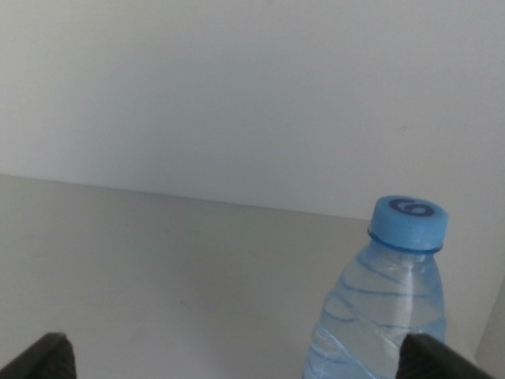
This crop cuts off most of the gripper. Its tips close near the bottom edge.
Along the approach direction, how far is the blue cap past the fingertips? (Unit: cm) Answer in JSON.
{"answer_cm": 11.6}

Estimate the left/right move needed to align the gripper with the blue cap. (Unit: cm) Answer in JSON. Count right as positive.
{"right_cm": 7.5}

